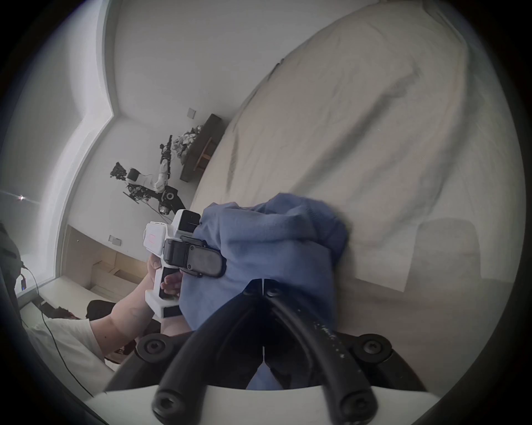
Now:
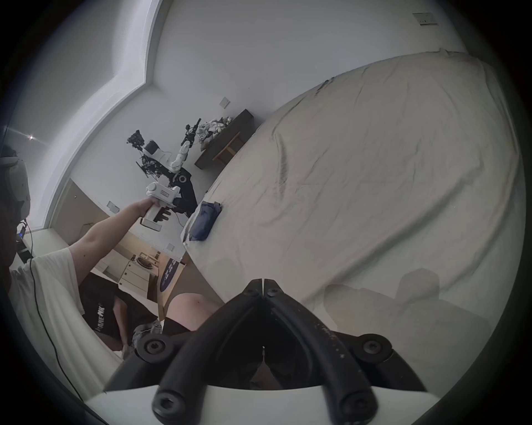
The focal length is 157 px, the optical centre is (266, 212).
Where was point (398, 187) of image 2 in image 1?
[312, 138]
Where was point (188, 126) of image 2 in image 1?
[162, 145]
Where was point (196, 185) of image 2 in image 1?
[185, 199]
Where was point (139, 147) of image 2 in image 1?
[123, 177]
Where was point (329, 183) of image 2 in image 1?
[258, 161]
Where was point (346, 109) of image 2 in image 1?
[284, 85]
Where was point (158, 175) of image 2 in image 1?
[147, 199]
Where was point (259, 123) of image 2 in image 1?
[227, 123]
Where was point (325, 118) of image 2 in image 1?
[268, 100]
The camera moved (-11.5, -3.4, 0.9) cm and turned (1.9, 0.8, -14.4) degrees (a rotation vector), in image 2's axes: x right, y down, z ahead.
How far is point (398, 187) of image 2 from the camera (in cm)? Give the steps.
In image 1: (312, 138)
Lens distortion: too large to triangulate
Estimated depth: about 17.1 cm
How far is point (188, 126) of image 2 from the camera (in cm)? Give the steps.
In image 1: (162, 145)
Lens distortion: too large to triangulate
Estimated depth: about 134.2 cm
